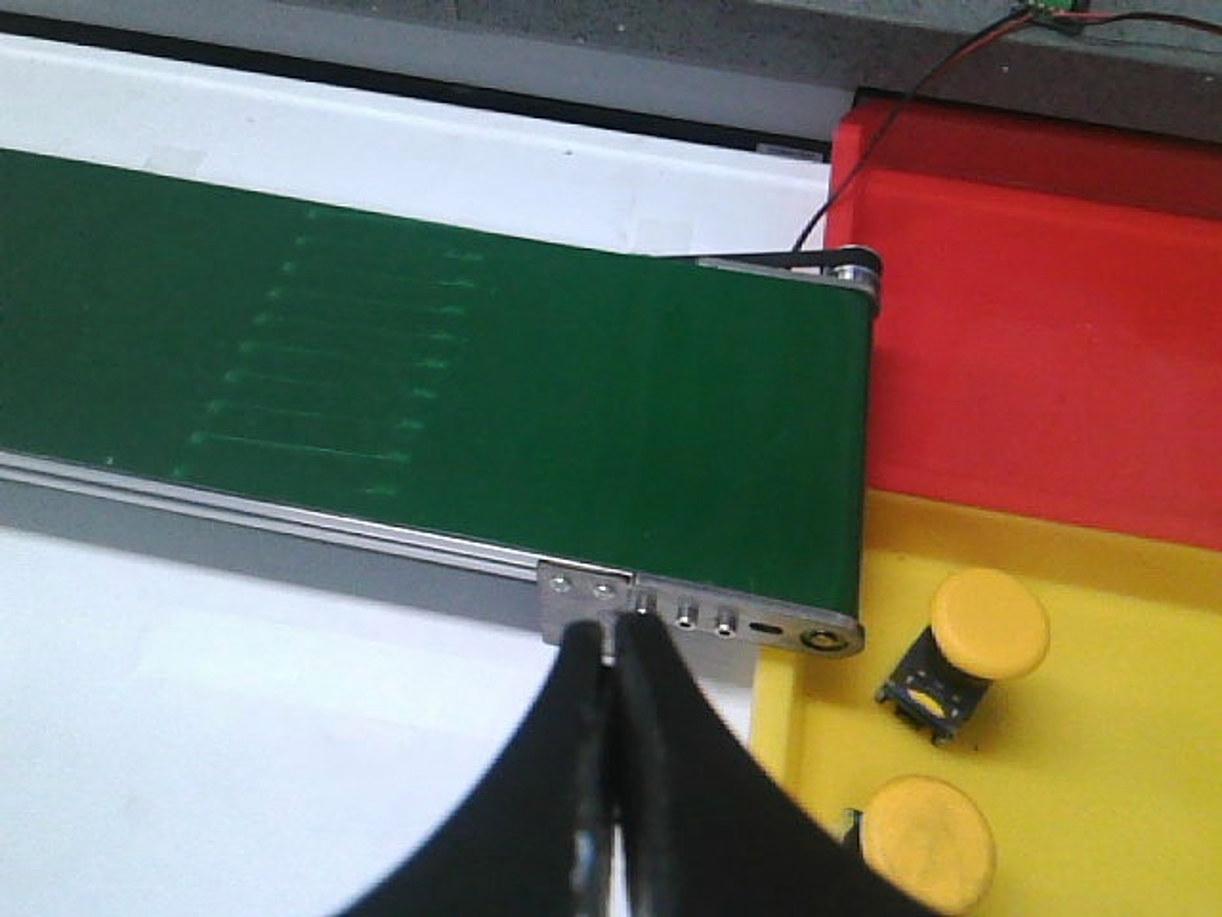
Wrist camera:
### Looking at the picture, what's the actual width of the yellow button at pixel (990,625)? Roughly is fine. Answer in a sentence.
The estimated width of the yellow button at pixel (990,625) is 4 cm.

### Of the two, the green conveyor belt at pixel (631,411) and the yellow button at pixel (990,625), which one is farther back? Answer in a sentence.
In this photo, of the green conveyor belt at pixel (631,411) and the yellow button at pixel (990,625), the more distant one is the green conveyor belt.

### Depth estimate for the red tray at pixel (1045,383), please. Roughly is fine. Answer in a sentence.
As far as I can tell, the red tray at pixel (1045,383) is 46 cm from the camera.

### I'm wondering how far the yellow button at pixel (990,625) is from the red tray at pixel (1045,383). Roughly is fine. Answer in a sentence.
The real-world distance between the red tray at pixel (1045,383) and the yellow button at pixel (990,625) is approximately 20 cm.

